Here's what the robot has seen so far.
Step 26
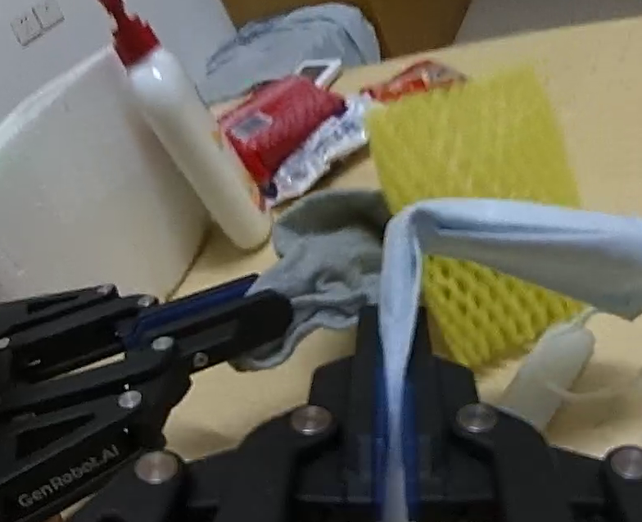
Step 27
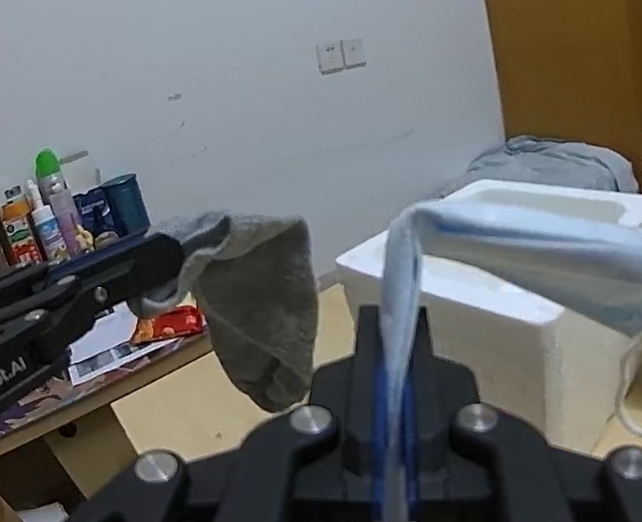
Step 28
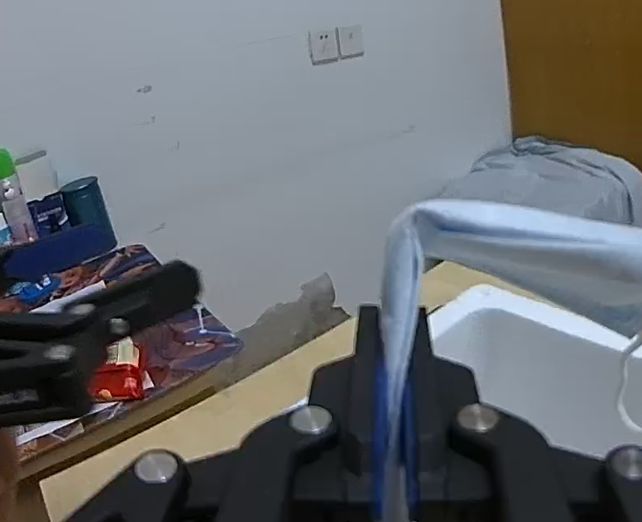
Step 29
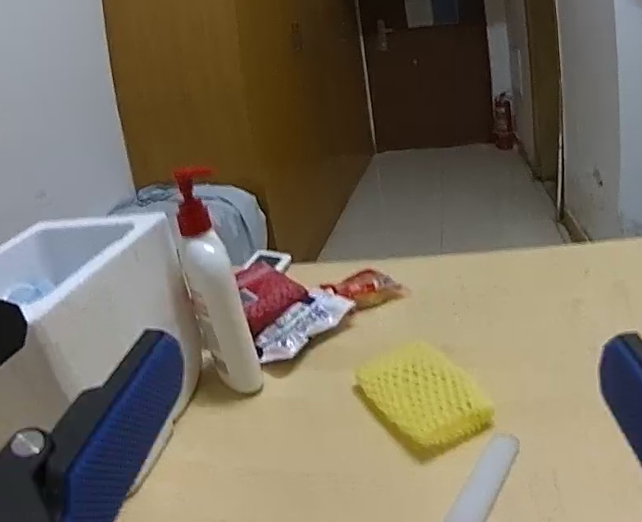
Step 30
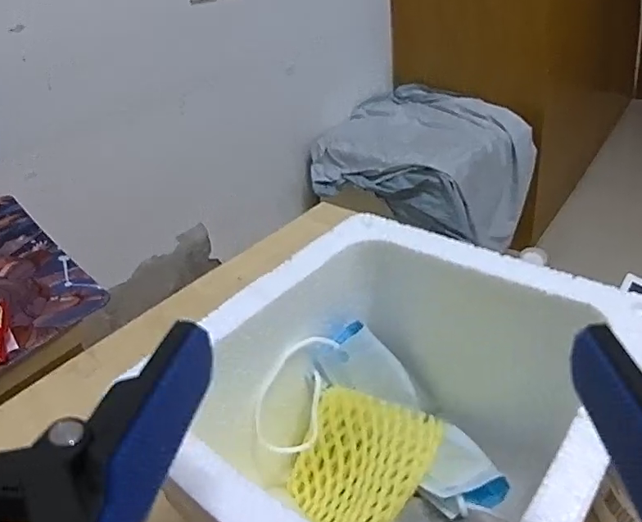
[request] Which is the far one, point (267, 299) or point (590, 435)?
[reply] point (267, 299)
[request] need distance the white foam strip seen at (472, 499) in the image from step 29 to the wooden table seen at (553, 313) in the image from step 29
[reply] 24.5 cm
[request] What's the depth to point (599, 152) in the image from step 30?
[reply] 243.9 cm
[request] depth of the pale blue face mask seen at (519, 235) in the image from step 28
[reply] 10.1 cm
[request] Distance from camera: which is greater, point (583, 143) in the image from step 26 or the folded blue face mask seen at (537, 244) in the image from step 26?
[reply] point (583, 143) in the image from step 26
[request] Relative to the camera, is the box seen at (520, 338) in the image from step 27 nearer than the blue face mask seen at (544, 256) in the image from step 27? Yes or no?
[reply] no
